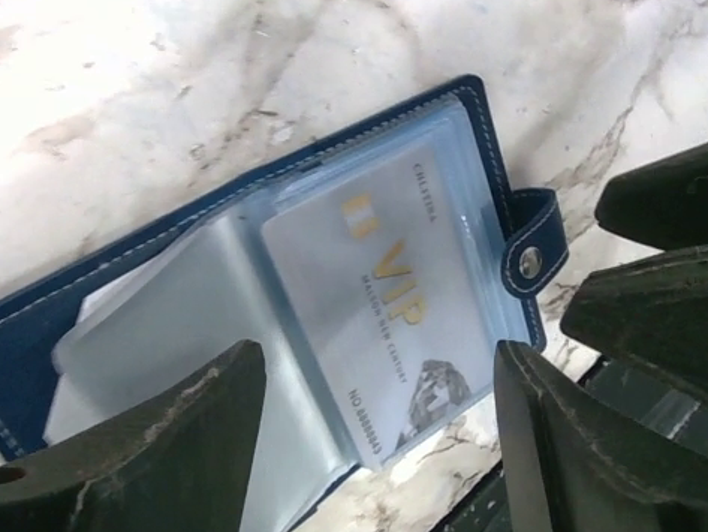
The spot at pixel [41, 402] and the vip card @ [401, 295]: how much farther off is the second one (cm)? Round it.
Around 4 cm, I think.
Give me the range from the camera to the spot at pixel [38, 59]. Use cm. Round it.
Approximately 15 cm.
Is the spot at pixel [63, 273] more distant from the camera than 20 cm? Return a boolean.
False
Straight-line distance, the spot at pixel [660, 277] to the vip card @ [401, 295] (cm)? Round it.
approx 9 cm
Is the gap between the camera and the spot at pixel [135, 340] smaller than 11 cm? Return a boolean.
False
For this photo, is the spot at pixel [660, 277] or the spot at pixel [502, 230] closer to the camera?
Looks like the spot at pixel [660, 277].
